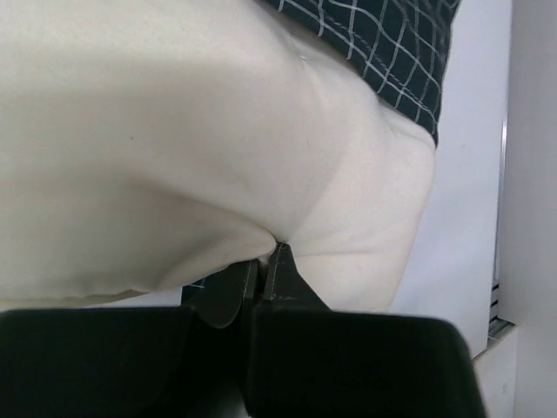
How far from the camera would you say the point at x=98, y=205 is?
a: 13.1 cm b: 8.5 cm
a
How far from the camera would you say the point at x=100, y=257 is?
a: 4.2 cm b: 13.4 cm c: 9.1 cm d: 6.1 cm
b
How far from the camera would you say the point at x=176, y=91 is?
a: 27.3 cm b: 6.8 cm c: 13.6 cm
c
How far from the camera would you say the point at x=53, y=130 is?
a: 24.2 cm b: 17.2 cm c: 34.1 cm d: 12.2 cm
d
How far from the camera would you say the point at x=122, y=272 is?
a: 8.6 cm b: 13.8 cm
b
